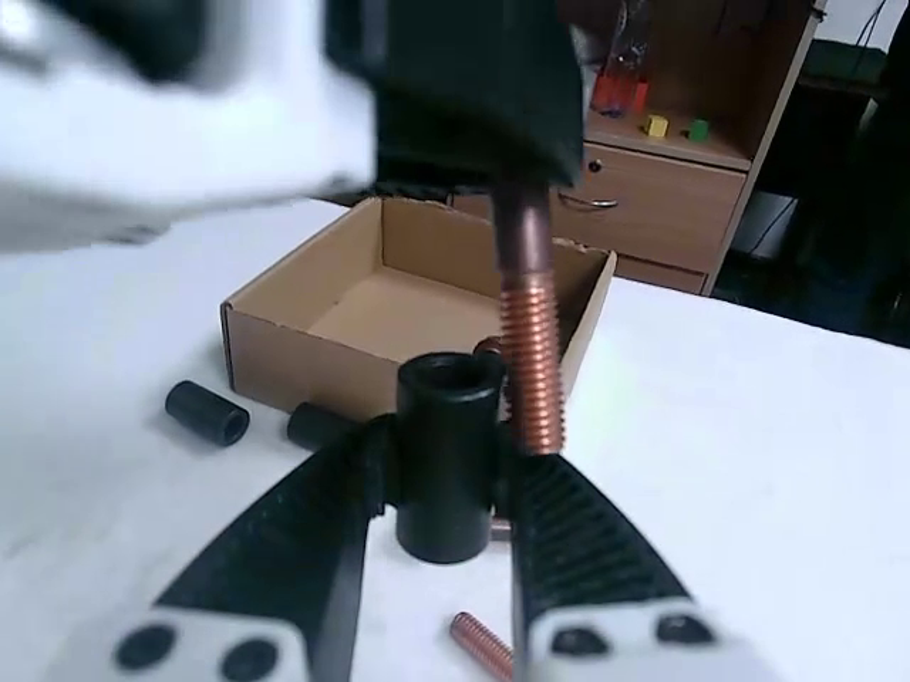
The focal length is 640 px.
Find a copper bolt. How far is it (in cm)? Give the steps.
Location: (519, 205)
Edges: (520, 184), (538, 453)
Apparent size = √((538 - 520)² + (453 - 184)²) = 270 px
Real size ≈ 4.9 cm
Depth = focal length · real size / apparent size = 640 · 4.9 / 270 = 11.6 cm
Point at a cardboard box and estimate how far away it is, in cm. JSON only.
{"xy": [395, 283], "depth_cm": 43.0}
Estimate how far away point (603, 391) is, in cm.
35.5
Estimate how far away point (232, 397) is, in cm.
31.9
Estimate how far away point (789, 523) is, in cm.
29.5
